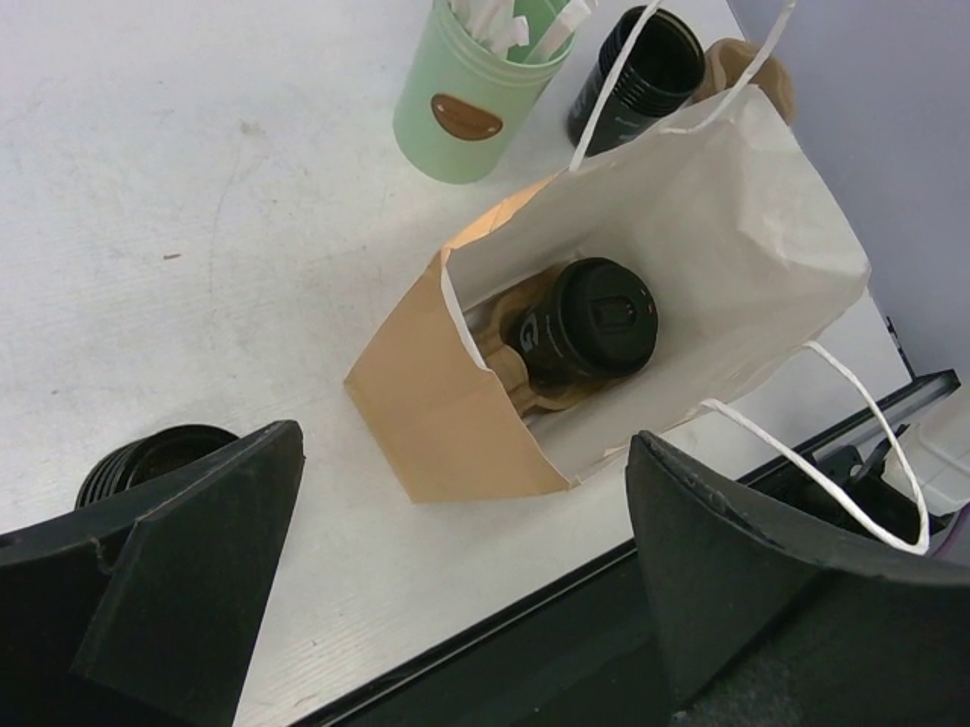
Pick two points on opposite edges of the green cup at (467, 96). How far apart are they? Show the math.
True size ≈ 9.7 cm
Edge pixels: (408, 75), (524, 117)
Size in pixels = √((524 − 408)² + (117 − 75)²) = 123 px
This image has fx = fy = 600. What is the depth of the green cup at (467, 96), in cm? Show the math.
Depth = focal length × true size ÷ size in pixels = 600 × 9.7 ÷ 123 = 47.3 cm
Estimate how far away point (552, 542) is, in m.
0.498
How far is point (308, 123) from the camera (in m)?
0.510
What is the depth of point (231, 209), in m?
0.470
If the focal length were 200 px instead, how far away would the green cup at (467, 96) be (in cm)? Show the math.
Depth = focal length × true size ÷ size in pixels = 200 × 9.7 ÷ 123 = 15.8 cm
